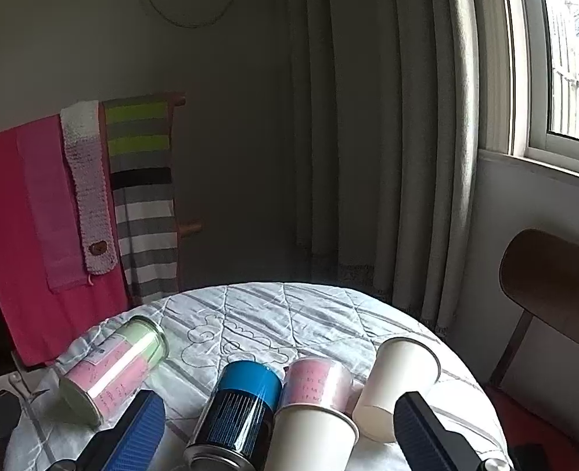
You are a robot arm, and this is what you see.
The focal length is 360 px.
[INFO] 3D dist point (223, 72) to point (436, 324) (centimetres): 125.1
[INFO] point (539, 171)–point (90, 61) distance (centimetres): 149.3
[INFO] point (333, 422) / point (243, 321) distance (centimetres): 27.5
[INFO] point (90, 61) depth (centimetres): 112.8
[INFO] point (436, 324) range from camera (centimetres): 91.3
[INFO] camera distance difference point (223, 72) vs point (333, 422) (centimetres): 115.6
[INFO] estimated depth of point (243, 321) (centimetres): 49.5
